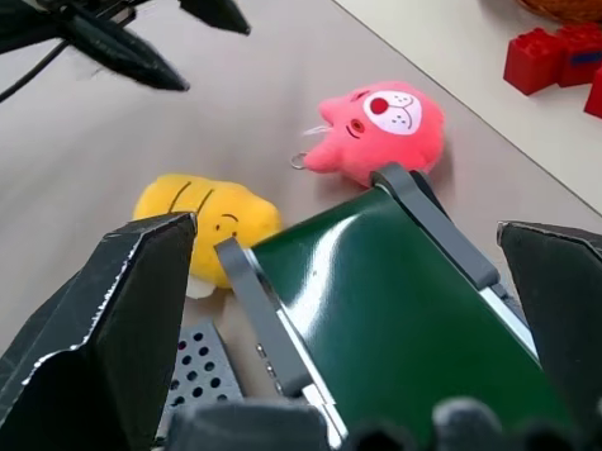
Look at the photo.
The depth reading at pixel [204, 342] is 267 millimeters.
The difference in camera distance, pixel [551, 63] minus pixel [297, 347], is 158 millimeters.
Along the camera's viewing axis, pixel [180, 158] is 407 millimeters out.
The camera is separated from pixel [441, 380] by 201 millimeters.
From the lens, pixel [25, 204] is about 402 millimeters away.
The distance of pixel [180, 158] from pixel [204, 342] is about 187 millimeters.
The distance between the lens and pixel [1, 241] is 381 millimeters.
